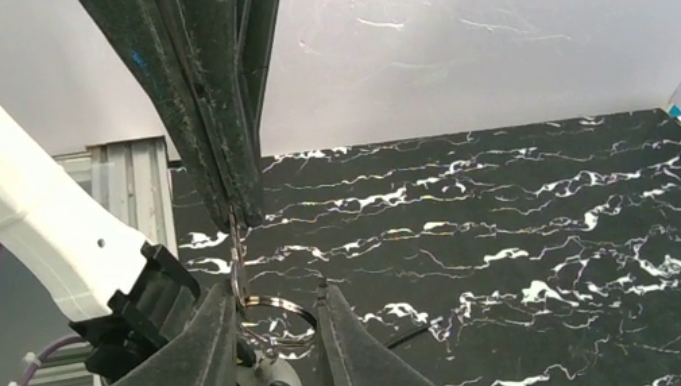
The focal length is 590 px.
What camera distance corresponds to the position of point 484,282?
2.035ft

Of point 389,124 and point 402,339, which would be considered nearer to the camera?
point 402,339

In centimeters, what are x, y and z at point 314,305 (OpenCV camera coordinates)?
(-2.6, 11.2, 57.5)

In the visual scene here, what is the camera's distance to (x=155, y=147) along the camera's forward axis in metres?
0.717

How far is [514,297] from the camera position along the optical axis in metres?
0.611

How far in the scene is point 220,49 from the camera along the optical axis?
12.6cm

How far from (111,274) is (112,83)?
1.113 ft

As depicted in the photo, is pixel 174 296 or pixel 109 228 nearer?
pixel 109 228

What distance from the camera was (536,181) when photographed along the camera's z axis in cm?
74.3

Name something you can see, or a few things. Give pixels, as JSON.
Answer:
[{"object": "key ring", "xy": [277, 304]}]

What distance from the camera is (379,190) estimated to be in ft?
2.301

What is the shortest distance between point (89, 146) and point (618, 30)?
2.258ft

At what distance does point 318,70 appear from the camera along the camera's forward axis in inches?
28.17

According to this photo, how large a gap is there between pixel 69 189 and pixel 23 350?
0.748 feet

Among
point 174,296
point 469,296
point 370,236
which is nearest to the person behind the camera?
point 174,296

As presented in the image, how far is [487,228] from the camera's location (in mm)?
676

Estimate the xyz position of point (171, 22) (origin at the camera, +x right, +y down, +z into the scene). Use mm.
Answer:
(-36, -36, 123)

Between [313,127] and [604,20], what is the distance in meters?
0.391
